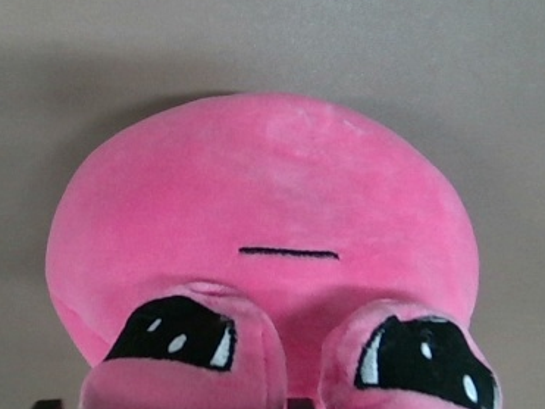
Prompt: How far is the point at (538, 275) from me, looking through this camera? Tell me briefly.
Response: The point at (538, 275) sits about 339 millimeters away.

Prompt: Depth of the point at (132, 118) from the viewer? Tell me briefly.
Response: The camera is 295 millimeters from the point at (132, 118).

Prompt: Which has the larger distance to the camera, the point at (522, 161) or the point at (159, 265)? Tell me briefly.
Response: I'd go with the point at (522, 161).

